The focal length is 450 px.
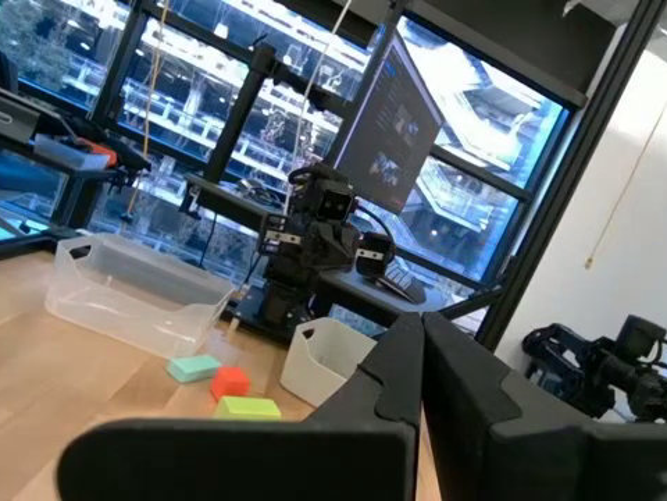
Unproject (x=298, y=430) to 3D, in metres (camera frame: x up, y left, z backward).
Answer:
(-0.015, 0.003, -0.037)

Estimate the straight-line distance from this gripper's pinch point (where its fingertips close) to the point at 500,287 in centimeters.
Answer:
73.1

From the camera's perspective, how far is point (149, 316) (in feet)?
1.915

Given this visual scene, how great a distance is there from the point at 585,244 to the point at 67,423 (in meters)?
3.317

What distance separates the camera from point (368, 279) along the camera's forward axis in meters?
1.330

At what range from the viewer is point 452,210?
3690mm

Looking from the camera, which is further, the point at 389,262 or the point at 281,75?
the point at 281,75

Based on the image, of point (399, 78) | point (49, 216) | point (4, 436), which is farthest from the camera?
point (49, 216)

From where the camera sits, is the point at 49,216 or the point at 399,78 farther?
the point at 49,216

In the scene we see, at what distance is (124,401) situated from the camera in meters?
0.469

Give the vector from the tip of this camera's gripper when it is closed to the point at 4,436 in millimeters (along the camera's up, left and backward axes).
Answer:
(-123, 273, -261)

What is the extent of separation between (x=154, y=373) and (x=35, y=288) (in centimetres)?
21.7

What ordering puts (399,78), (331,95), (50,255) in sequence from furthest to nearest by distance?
(331,95)
(399,78)
(50,255)

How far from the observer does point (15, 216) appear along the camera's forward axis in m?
3.196

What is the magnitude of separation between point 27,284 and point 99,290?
122 millimetres

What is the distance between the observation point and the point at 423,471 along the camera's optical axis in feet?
1.834

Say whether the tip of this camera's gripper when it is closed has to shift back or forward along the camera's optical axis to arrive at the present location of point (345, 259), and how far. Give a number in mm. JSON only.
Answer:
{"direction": "forward", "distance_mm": 501}

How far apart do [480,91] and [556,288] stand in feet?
5.517

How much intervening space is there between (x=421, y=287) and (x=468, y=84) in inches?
102.14

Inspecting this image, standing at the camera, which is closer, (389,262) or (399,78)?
(389,262)

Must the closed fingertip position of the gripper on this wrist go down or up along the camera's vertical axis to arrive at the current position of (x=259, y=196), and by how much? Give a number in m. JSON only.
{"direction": "up", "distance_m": 0.176}

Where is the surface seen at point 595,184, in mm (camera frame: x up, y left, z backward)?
(465, -1839, -2976)

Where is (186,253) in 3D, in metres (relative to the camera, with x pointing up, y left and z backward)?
(-0.027, 1.067, -3.426)

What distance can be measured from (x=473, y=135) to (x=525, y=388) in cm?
383.2

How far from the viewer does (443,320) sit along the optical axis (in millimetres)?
97

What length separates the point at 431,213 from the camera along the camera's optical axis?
12.111 feet

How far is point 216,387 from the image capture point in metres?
0.541
